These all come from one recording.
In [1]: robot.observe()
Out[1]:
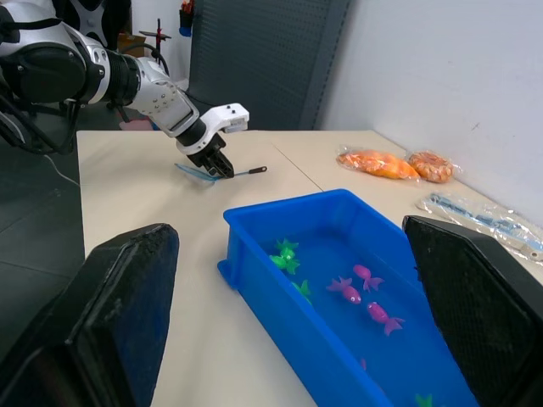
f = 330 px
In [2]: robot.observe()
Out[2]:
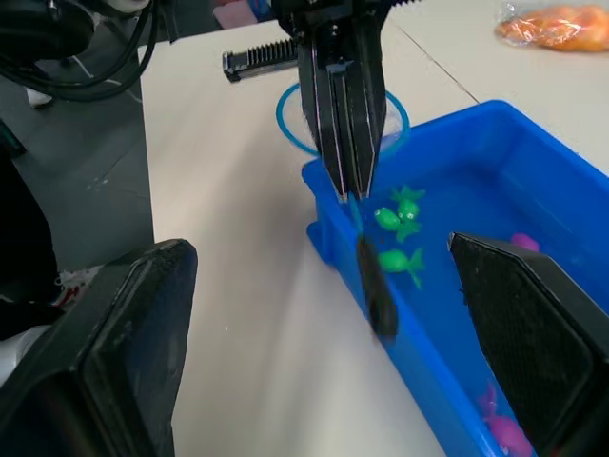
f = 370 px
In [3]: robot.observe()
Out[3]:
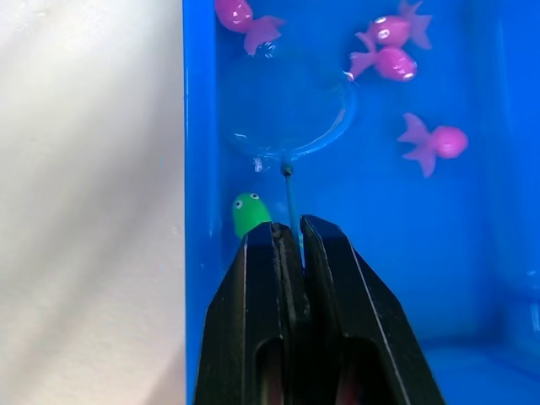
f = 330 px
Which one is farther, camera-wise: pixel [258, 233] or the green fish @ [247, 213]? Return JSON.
{"estimate": "green fish @ [247, 213]"}
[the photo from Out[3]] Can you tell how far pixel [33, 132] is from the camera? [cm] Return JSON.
{"estimate_cm": 16.9}
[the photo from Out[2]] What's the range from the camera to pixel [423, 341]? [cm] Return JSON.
{"estimate_cm": 19.6}
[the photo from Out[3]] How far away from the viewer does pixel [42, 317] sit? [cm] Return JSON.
{"estimate_cm": 16.0}
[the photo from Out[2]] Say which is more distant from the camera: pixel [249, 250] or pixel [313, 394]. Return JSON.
{"estimate": "pixel [249, 250]"}
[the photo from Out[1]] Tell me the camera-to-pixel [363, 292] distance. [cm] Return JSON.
{"estimate_cm": 37.1}
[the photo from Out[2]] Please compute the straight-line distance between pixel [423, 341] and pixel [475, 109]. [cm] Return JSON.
{"estimate_cm": 20.8}
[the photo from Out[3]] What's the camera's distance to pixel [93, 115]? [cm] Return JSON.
{"estimate_cm": 17.5}
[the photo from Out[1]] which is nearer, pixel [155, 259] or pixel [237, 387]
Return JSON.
{"estimate": "pixel [155, 259]"}
